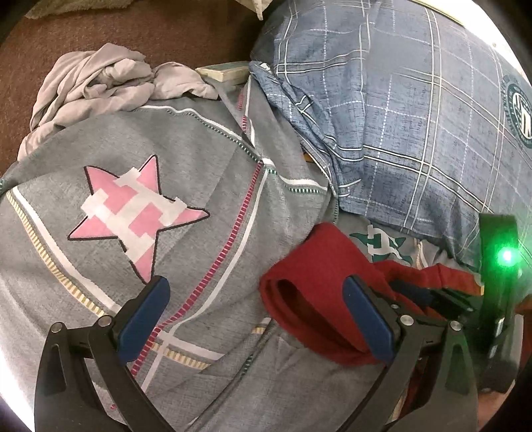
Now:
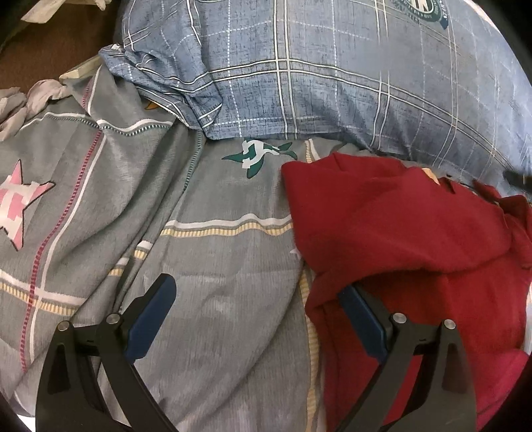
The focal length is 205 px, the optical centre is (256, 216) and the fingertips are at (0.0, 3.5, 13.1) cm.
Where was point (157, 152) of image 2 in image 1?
[316, 222]
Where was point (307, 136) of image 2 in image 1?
[416, 235]
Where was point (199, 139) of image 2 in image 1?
[336, 208]
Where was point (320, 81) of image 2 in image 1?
[446, 193]
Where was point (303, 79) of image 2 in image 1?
[435, 188]
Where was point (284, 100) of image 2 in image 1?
[414, 200]
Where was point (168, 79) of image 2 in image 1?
[328, 138]
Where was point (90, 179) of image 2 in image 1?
[254, 228]
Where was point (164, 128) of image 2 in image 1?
[324, 196]
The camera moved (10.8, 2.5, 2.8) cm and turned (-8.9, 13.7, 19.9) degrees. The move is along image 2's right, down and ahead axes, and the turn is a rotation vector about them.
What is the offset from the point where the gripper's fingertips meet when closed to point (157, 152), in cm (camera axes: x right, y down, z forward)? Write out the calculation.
Match in image 1: (316, 222)
Lens distortion: too large to triangulate
Depth ≈ 19.6 cm
Right of the camera ≈ -10.7 cm
Down from the camera ≈ -6.9 cm
Offset = (right, down, depth) - fingertips = (-10.7, -6.9, 19.6) - (0.0, 3.5, 13.1) = (-10.7, -10.4, 6.5) cm
Between the fingers? no
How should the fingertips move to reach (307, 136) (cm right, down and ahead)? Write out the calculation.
Match in image 1: (416, 235)
Lens distortion: too large to triangulate
Depth ≈ 27.9 cm
Right of the camera ≈ 7.5 cm
Down from the camera ≈ -11.7 cm
Offset = (right, down, depth) - fingertips = (7.5, -11.7, 27.9) - (0.0, 3.5, 13.1) = (7.5, -15.2, 14.8) cm
Between the fingers? no
